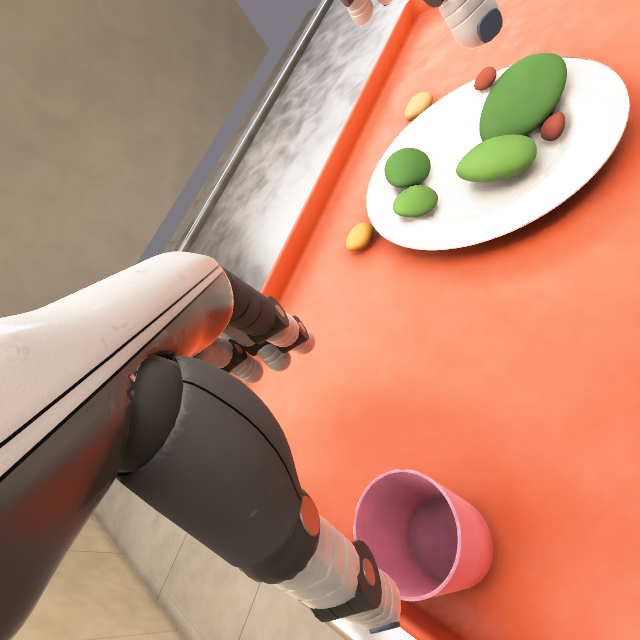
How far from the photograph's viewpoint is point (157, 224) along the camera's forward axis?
402.8 centimetres

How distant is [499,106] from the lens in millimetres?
421

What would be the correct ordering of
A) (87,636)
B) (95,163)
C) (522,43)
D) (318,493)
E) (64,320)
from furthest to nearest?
(95,163), (87,636), (522,43), (318,493), (64,320)

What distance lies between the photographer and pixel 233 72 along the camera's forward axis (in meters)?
4.569

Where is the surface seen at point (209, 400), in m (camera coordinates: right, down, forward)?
(-0.030, 0.022, 0.100)

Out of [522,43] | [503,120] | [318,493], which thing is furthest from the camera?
[522,43]

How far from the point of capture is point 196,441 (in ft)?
0.314

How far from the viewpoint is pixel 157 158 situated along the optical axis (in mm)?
3977

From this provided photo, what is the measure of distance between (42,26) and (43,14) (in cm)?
10.3

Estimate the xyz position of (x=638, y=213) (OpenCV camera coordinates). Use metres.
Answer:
(0.267, -0.089, 0.311)

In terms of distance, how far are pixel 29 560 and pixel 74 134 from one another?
438.3cm

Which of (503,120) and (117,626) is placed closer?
(503,120)

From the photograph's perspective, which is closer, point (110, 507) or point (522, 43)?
point (522, 43)

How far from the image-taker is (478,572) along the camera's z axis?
0.769 ft

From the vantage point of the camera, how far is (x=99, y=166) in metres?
3.583

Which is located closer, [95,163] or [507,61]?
[507,61]

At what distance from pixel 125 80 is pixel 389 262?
14.672 ft

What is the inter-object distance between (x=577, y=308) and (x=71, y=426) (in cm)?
34.8

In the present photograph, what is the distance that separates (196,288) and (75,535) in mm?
81

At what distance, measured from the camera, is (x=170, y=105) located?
4037mm

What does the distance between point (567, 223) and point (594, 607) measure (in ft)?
0.969

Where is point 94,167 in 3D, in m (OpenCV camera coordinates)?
(-2.164, -1.464, 3.553)

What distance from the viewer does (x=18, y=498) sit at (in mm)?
63
